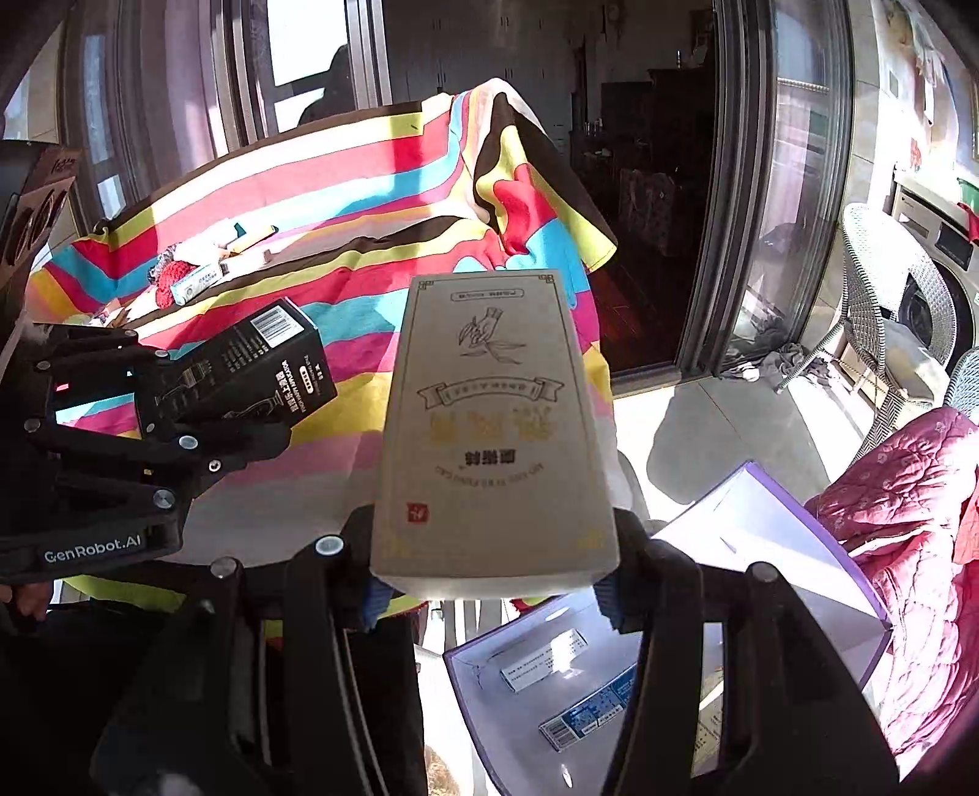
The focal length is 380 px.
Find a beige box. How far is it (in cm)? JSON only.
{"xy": [494, 493], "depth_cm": 7.2}
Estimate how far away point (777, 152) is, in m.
0.771
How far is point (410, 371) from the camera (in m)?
0.088
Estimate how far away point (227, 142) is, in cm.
44.6
